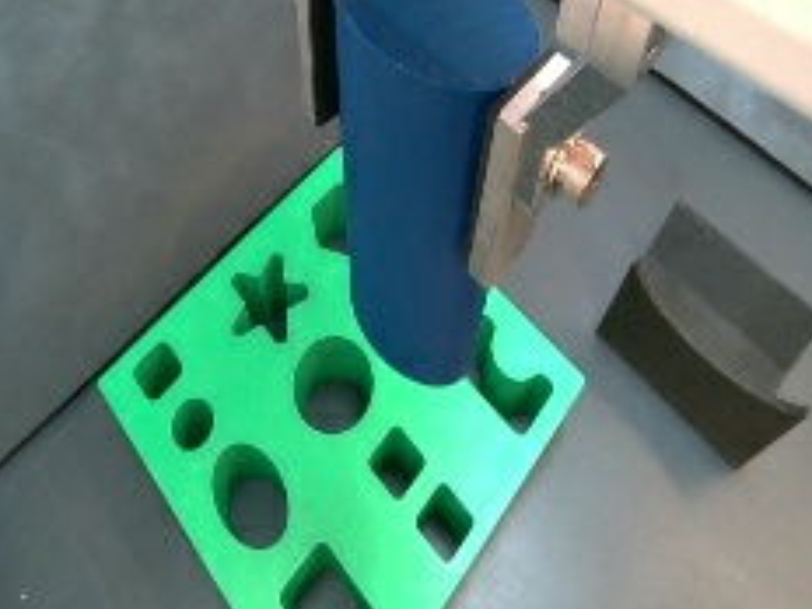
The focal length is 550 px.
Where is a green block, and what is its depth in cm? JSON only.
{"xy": [250, 481], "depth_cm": 38.0}
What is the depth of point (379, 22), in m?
0.129
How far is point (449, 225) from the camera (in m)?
0.148
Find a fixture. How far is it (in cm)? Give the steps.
Location: (708, 327)
Edge pixels: (665, 400), (768, 277)
Size in the image = sqrt((768 - 665)^2 + (400 - 277)^2) = 160 px
True size: about 11.4 cm
Distance from the camera = focal length * true size / size in the image = 550 * 11.4 / 160 = 39.2 cm
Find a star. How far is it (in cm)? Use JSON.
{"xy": [271, 306], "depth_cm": 42.2}
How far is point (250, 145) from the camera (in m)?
0.461
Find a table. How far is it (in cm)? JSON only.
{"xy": [687, 565], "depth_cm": 36.4}
